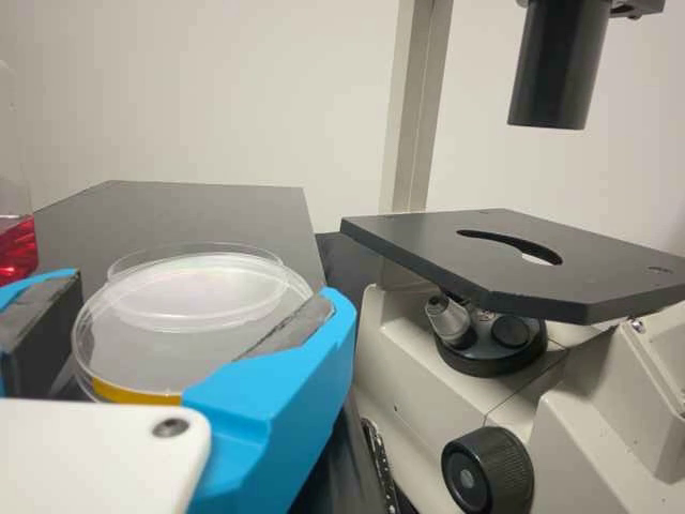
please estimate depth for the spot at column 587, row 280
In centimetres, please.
26 cm.

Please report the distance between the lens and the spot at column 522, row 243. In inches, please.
13 in.

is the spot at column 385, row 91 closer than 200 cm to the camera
Yes.

